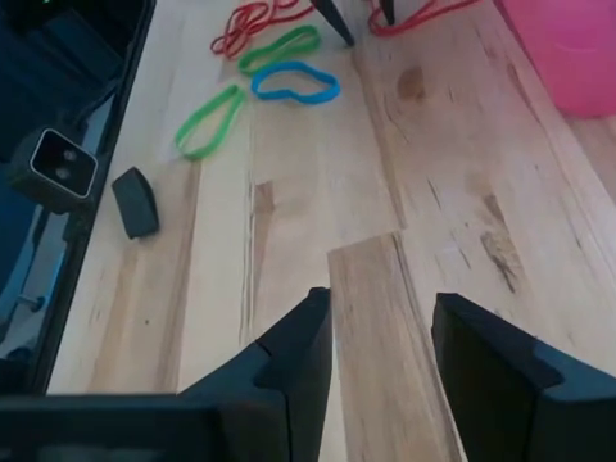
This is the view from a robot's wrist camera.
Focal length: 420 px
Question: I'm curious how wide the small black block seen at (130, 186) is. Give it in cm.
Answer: 2.3 cm

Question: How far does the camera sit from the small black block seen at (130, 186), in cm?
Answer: 28.3 cm

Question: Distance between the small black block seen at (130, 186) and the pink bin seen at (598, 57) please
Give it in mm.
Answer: 288 mm

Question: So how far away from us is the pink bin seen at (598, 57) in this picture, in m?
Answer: 0.203 m

